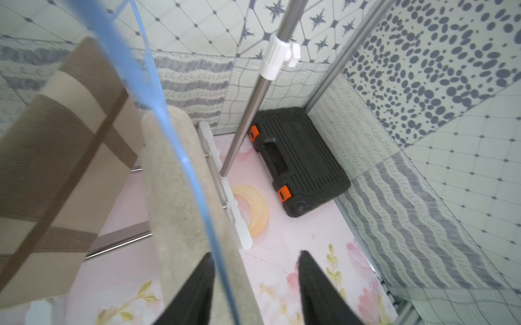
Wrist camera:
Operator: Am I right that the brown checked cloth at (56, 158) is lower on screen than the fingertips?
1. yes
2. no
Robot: 2
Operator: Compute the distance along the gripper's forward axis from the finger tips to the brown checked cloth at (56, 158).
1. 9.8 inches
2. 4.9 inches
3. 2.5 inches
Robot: 2
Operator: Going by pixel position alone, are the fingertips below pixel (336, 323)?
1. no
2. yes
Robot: 1
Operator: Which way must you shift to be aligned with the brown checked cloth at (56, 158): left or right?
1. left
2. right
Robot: 1
